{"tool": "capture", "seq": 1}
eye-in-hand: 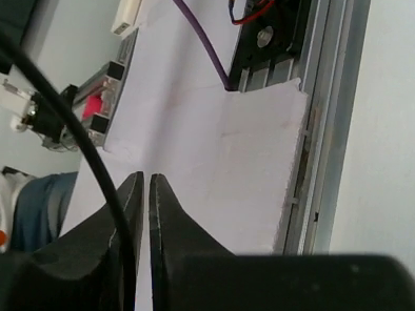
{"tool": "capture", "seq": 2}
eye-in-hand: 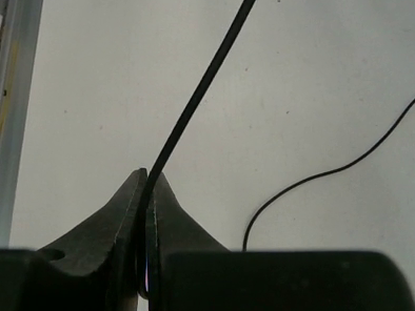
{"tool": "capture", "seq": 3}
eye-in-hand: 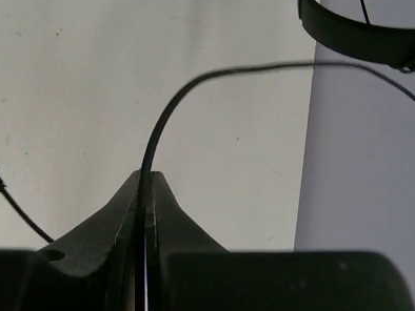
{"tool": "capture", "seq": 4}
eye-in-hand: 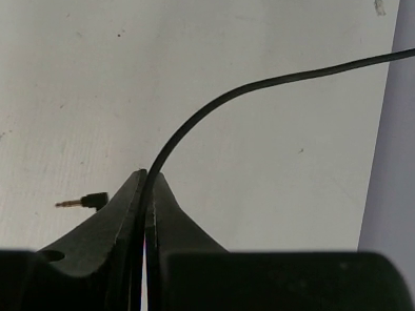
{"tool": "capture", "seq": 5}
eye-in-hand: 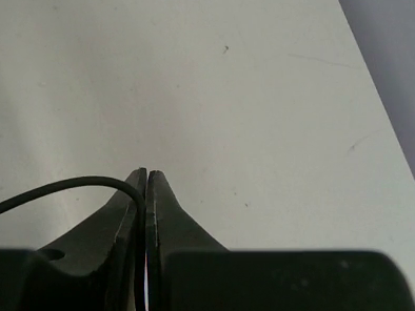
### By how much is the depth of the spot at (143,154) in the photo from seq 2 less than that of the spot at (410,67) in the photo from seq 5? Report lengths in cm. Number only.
11.6

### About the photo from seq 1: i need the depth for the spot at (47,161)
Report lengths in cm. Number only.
208.9

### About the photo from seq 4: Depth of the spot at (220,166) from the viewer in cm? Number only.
47.8

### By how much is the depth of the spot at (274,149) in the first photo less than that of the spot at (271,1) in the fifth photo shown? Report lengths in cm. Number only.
12.0

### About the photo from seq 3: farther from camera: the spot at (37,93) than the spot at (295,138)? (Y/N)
N

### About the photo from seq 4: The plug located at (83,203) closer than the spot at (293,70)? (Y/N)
Y

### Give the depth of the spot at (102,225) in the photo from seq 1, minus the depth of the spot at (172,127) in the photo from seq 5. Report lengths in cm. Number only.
-27.3

